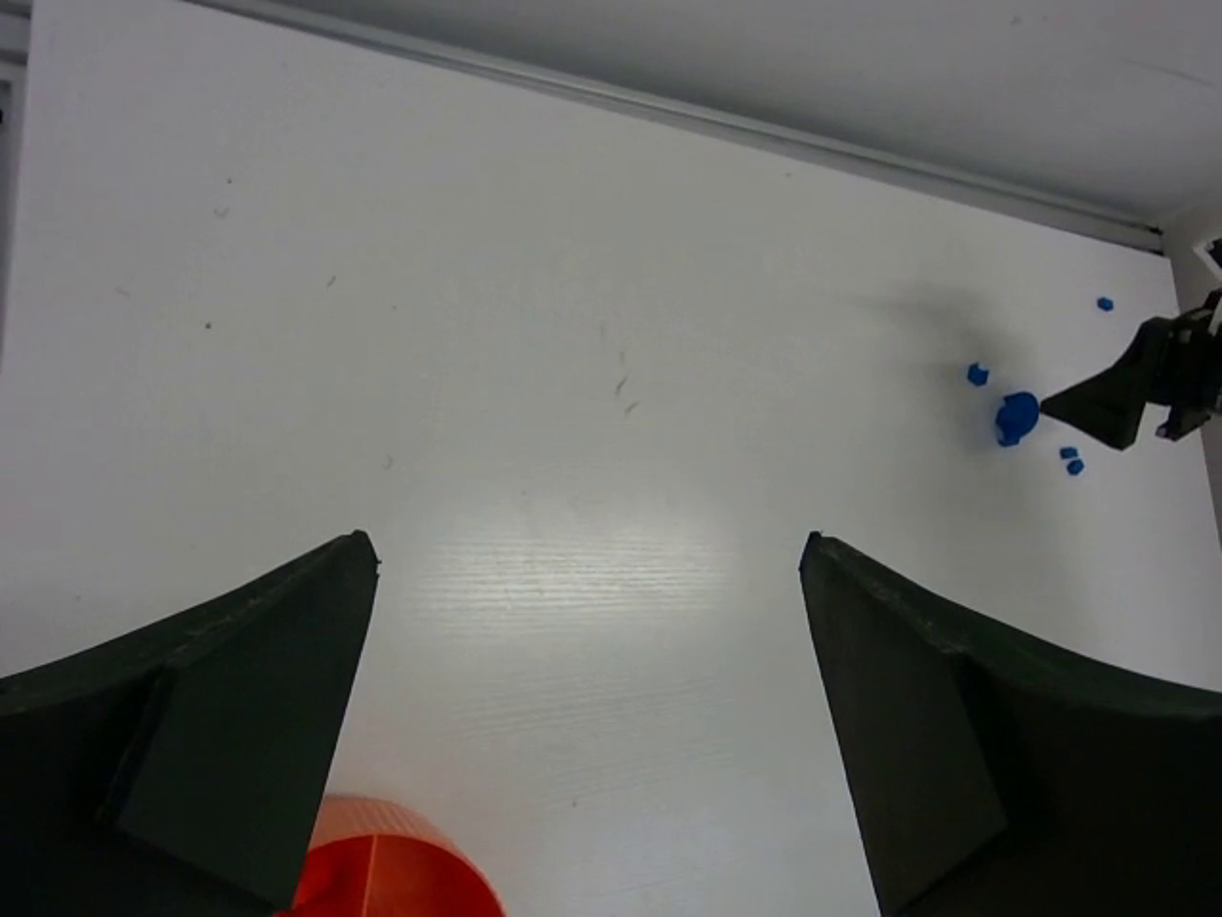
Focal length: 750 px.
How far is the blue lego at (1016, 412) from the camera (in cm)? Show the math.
Physical span ≈ 5.0 cm
Endpoints: (1016, 392), (1016, 444)
Apparent span = 444 − 392 = 52 px
Depth = focal length × physical span / apparent span = 750 × 5.0 / 52 = 72.1 cm
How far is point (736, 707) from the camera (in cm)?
52.3
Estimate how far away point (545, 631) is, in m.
0.47
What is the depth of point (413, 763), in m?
0.42
